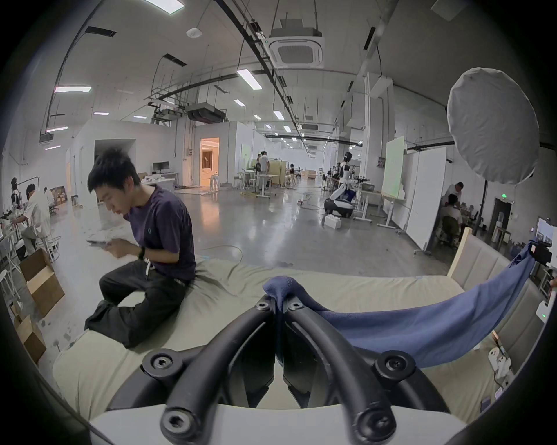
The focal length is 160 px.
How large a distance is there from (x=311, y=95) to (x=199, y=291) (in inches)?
291.30

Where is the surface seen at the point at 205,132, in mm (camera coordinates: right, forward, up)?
(-3210, 6075, 3985)

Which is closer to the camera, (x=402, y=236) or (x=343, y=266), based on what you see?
(x=343, y=266)

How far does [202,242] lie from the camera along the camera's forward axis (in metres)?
2.22

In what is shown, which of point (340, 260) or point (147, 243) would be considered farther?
point (340, 260)

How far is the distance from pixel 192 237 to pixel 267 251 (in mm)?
1444

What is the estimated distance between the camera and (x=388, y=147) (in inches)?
137.96

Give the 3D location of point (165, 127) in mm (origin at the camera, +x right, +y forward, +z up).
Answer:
(-4858, 5194, 4126)

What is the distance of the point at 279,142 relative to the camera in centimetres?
648.7

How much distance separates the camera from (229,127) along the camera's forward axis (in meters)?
5.96

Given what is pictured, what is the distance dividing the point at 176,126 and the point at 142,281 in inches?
299.06

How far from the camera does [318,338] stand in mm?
59

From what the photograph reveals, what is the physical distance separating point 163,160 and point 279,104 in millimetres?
5503

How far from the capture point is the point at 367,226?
10.731 feet

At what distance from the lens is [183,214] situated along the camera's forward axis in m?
0.64

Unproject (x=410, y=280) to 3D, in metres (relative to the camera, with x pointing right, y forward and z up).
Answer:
(0.833, 0.789, -0.360)

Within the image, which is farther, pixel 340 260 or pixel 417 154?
pixel 417 154

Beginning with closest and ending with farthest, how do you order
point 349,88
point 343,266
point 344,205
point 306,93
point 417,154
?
1. point 343,266
2. point 417,154
3. point 344,205
4. point 349,88
5. point 306,93

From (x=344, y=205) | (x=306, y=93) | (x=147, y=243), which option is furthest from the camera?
(x=306, y=93)

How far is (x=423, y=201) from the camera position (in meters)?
2.22

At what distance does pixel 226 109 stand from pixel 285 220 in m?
5.97

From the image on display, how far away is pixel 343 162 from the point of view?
3535 mm

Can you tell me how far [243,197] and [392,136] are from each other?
5627mm
